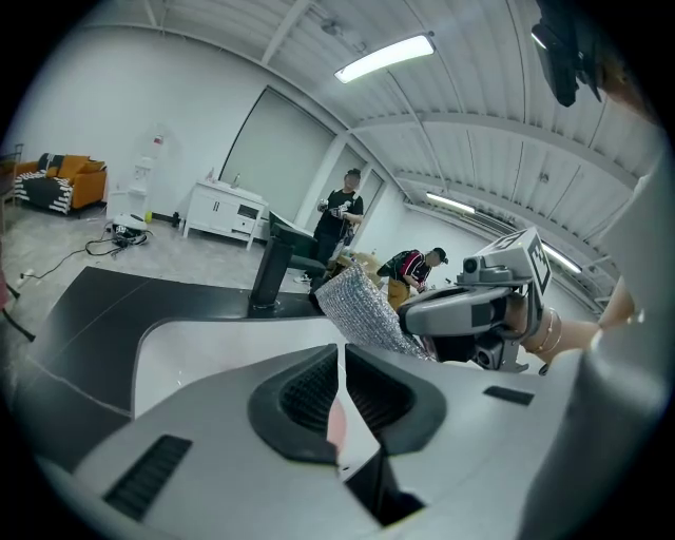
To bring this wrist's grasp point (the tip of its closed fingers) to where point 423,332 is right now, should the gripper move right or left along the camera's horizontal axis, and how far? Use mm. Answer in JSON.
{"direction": "right", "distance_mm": 61}

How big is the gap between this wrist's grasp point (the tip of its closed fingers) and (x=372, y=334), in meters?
0.03

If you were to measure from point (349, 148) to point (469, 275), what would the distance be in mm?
3660

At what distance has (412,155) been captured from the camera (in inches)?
100.10

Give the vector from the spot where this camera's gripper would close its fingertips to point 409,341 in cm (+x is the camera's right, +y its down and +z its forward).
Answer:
(5.4, 0.9, 1.5)

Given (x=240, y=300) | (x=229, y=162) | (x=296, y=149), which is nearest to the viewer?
(x=240, y=300)

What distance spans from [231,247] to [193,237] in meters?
0.55

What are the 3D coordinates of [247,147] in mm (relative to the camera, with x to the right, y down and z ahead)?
(-1415, -1905, 1912)

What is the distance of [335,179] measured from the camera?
3.03 m

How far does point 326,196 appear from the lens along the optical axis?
3.10 metres

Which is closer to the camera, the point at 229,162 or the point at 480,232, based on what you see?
the point at 229,162

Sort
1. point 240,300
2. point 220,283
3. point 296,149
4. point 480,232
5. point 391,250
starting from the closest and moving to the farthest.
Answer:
point 240,300 < point 220,283 < point 296,149 < point 480,232 < point 391,250

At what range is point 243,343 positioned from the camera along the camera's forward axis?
26.3cm

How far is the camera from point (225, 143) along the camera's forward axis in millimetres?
1662

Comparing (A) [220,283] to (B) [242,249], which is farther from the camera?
(B) [242,249]

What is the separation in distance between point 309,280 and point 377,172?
3.04m

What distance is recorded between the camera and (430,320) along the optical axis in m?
0.11

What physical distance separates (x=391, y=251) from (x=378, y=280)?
225.7 centimetres

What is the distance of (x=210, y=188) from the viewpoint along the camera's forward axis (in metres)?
1.53

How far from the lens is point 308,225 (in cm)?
316.5

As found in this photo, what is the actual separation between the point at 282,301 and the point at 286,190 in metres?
2.85

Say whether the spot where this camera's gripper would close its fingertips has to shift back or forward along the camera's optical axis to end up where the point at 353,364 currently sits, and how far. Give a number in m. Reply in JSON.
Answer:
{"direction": "back", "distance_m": 0.022}

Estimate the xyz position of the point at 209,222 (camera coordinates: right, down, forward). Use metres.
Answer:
(-1.695, -0.626, 1.712)

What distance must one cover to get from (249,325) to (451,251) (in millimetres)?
4782

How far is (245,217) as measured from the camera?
6.468 feet

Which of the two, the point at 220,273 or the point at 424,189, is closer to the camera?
the point at 220,273

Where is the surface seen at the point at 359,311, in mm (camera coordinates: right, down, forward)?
(17, 35, 127)
